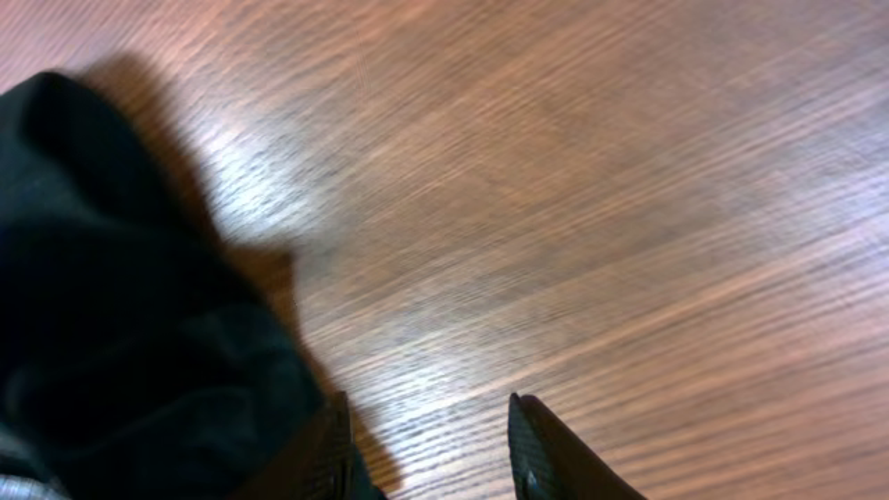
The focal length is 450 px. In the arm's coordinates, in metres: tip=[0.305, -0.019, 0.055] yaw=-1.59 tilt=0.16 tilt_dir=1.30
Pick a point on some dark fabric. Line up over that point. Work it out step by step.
Dark fabric: at (159, 388)
Spot straight below the gripper: (471, 277)
Offset right in the image ≈ -0.120 m
Offset up in the image ≈ -0.049 m
Image right, in the arm's axes = (cos(yaw), sin(yaw)) = (cos(-1.59), sin(-1.59)) = (-0.019, -1.000)
Image up, in the arm's axes = (-sin(yaw), cos(yaw)) = (1.000, -0.019)
Move = offset right × image right + offset up × image up = -0.120 × (-0.019, -1.000) + (-0.049) × (1.000, -0.019) = (-0.047, 0.121) m
Goal = tip + move = (0.305, -0.019) + (-0.047, 0.121) = (0.258, 0.102) m
Distance to move = √((-0.047)² + 0.121²) = 0.130 m
Lined up before the move (within 0.02 m)? 0.130 ≥ 0.02, so no
